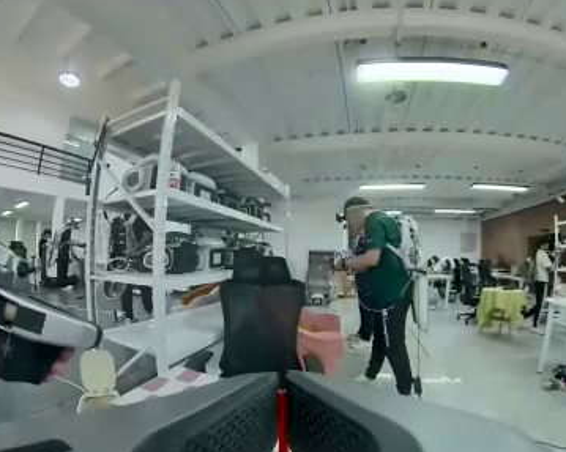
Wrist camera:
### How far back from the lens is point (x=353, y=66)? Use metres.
2.1 m

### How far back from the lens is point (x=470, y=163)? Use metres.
3.7 m

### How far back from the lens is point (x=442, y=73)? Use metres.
1.5 m

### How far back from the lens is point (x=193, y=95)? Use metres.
2.4 m

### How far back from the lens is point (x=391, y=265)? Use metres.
1.5 m

